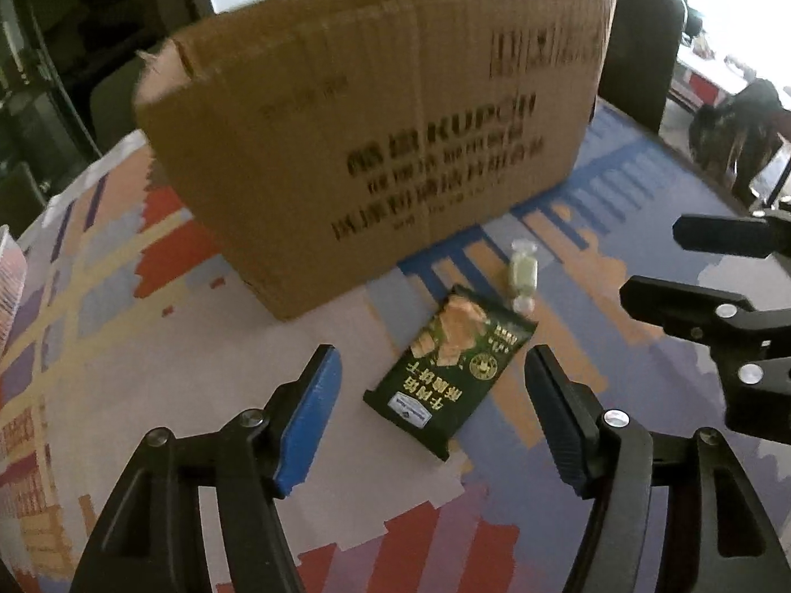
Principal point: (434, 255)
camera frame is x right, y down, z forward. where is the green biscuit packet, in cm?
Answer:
(0.9, 5.8, 16.2)
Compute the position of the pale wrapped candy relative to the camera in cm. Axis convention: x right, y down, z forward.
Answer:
(5.0, 0.8, 19.3)
